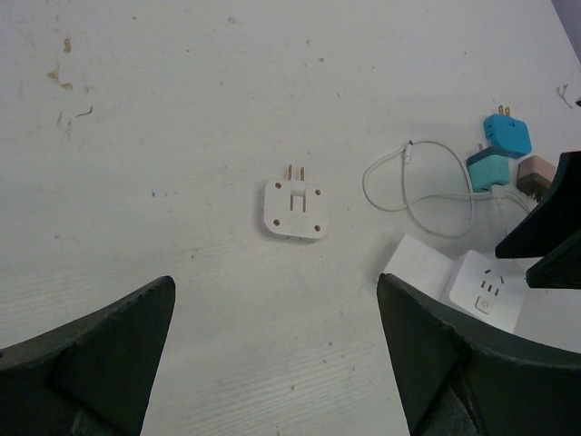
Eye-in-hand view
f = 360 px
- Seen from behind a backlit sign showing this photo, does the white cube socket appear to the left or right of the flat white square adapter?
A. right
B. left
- B
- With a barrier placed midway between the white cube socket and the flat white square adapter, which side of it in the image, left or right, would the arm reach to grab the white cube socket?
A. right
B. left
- A
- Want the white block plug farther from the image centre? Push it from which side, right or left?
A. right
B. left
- B
